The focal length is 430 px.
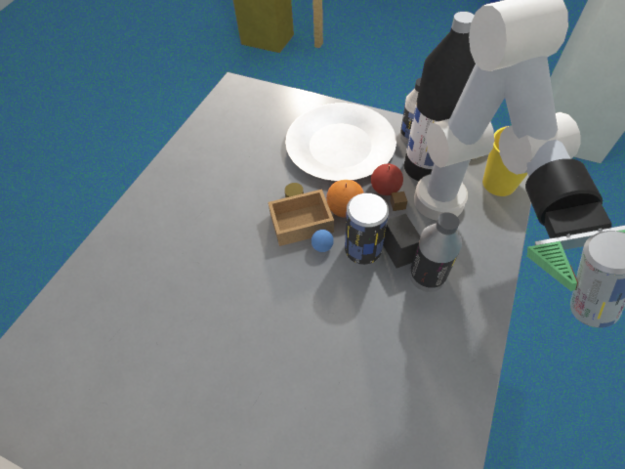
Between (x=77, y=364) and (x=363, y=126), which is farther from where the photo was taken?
(x=363, y=126)

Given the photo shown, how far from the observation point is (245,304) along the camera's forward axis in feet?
2.351

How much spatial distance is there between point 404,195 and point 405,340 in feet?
0.897

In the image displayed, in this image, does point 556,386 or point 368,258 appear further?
point 556,386

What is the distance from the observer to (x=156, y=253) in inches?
30.71

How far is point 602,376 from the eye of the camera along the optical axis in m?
1.466

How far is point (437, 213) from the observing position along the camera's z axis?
0.777 m

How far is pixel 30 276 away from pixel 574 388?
2.109 metres

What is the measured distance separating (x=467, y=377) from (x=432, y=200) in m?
0.310

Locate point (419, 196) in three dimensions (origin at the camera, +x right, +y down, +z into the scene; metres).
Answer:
(0.197, -0.069, 0.790)

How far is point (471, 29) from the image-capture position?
521 millimetres

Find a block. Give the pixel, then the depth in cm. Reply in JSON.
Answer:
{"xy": [398, 200], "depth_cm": 79.7}

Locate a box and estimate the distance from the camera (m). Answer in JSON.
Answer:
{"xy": [400, 240], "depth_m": 0.699}

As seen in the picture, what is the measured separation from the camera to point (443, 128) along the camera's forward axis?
2.149 feet

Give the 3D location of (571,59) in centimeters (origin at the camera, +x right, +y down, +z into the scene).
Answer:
(106.1, -71.8, 175.3)

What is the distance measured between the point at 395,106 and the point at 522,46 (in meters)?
1.879

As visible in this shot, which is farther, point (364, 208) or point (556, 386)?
point (556, 386)

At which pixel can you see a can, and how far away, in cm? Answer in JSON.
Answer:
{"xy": [601, 280], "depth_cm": 44.0}

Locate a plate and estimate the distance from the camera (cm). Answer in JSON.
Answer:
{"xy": [340, 142], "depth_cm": 91.9}

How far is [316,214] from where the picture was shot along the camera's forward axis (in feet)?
2.667

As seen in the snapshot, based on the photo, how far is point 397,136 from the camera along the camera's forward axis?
92.8cm
